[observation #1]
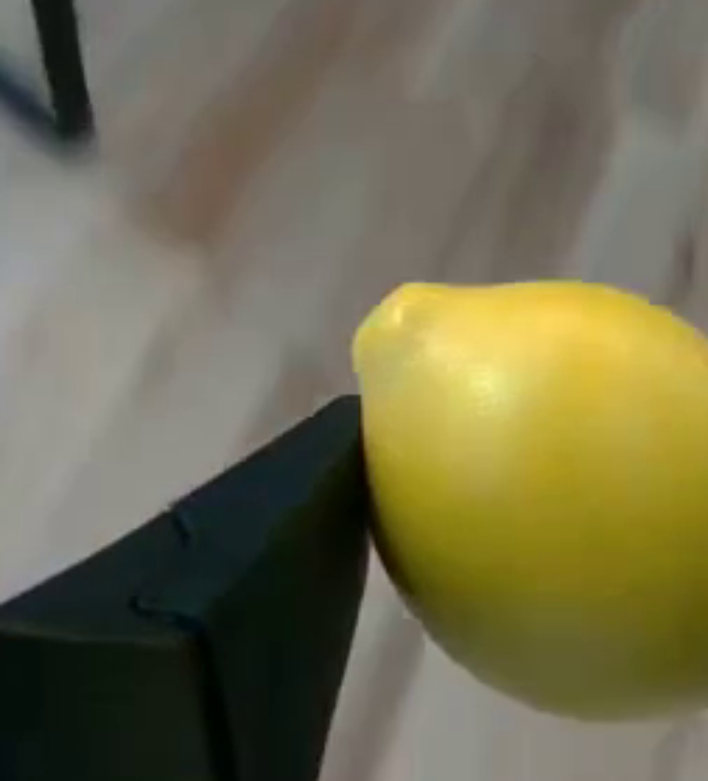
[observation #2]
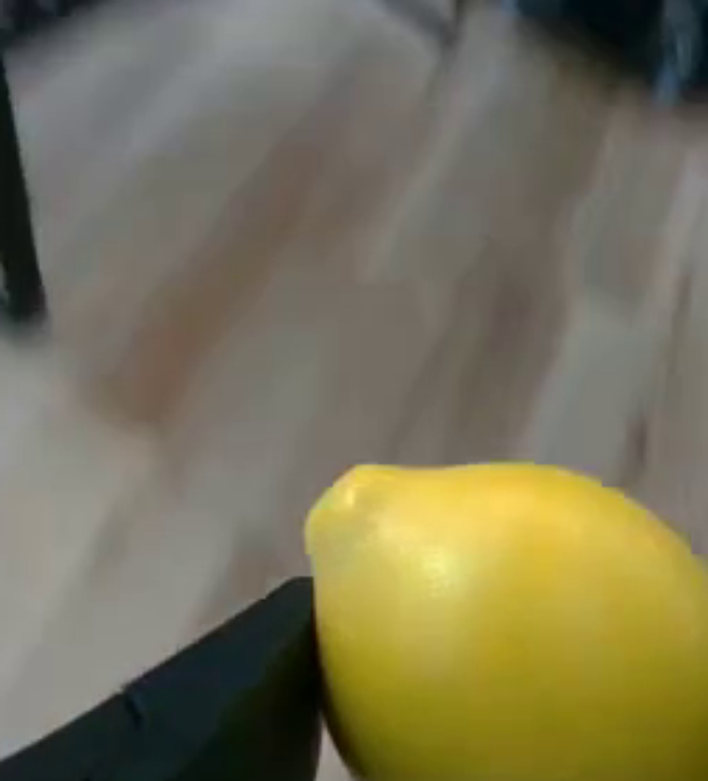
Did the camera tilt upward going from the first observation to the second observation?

Yes

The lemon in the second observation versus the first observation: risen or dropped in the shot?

Dropped

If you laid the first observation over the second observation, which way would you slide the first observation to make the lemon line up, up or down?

Down

